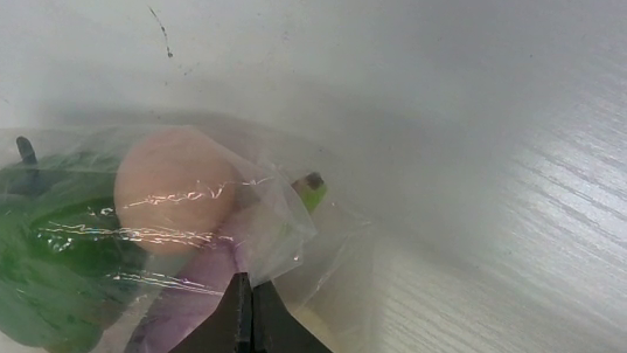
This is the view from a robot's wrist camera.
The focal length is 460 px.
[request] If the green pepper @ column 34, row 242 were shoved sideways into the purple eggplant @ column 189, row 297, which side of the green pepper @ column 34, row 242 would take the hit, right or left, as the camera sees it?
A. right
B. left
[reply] A. right
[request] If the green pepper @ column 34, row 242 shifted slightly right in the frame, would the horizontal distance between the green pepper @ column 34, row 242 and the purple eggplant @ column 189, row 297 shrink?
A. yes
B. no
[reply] A. yes
